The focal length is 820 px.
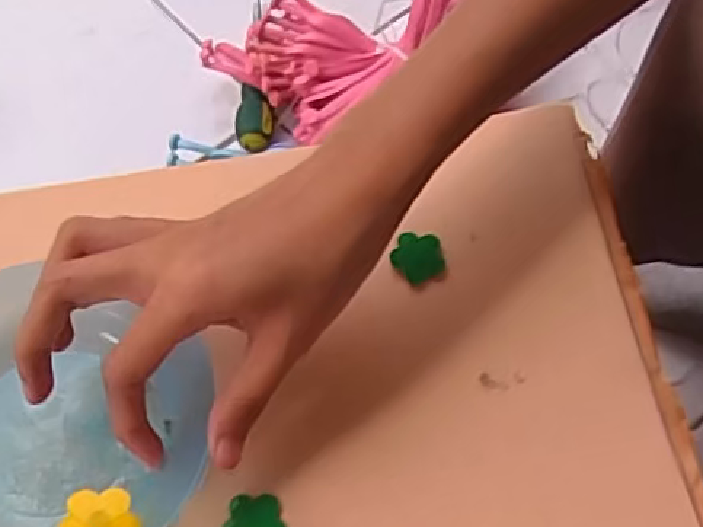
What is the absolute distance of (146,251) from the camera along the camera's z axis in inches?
11.11

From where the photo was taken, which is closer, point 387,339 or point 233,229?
point 233,229

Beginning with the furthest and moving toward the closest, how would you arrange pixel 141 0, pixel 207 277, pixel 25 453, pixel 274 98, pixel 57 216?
pixel 141 0
pixel 274 98
pixel 57 216
pixel 25 453
pixel 207 277

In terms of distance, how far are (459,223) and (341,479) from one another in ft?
0.396

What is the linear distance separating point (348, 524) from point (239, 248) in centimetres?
11.7

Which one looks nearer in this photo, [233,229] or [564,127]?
[233,229]

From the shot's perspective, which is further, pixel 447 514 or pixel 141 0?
pixel 141 0

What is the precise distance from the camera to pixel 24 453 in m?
0.310

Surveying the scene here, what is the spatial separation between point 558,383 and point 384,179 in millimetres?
115

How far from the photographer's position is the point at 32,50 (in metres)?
0.710

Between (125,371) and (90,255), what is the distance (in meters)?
0.044

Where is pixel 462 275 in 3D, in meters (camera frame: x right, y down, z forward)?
(0.046, 0.005, 0.351)

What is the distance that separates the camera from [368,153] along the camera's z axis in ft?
0.932

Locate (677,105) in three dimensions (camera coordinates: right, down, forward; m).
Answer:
(0.160, -0.078, 0.417)

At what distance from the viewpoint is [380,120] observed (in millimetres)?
288

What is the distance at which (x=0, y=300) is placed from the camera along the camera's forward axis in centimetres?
32.2

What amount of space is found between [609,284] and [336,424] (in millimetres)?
128

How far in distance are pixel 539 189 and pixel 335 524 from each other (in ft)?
0.548

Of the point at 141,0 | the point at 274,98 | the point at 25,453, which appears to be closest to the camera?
the point at 25,453

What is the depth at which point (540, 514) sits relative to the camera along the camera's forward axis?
1.025ft

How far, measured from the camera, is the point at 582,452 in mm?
321

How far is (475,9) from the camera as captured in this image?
0.298m

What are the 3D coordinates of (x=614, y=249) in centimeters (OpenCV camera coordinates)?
(11.1, -0.6, 35.5)
